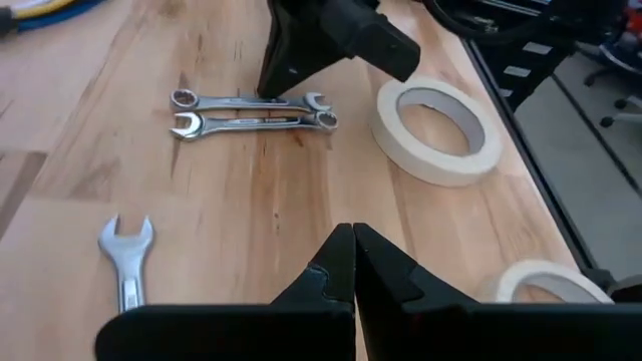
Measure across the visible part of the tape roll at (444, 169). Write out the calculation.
True size ≈ 10.6 cm
Edge pixels: (377, 103), (497, 163)
Apparent size = √((497 - 377)² + (163 - 103)²) = 134 px
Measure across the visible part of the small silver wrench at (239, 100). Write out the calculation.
True size ≈ 11.1 cm
Edge pixels: (170, 100), (317, 101)
Apparent size = √((317 - 170)² + (101 - 100)²) = 147 px
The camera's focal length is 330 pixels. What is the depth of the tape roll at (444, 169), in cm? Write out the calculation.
Distance = focal length · true size / apparent size = 330 · 10.6 / 134 = 26.1 cm
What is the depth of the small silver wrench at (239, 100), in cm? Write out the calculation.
Distance = focal length · true size / apparent size = 330 · 11.1 / 147 = 24.9 cm
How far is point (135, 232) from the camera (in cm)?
17.7
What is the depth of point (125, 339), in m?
0.036
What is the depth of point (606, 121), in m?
2.079
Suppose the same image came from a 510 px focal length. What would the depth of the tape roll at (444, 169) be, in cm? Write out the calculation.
Distance = focal length · true size / apparent size = 510 · 10.6 / 134 = 40.3 cm
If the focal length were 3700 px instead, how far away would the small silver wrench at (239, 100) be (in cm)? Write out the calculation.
Distance = focal length · true size / apparent size = 3700 · 11.1 / 147 = 279.4 cm
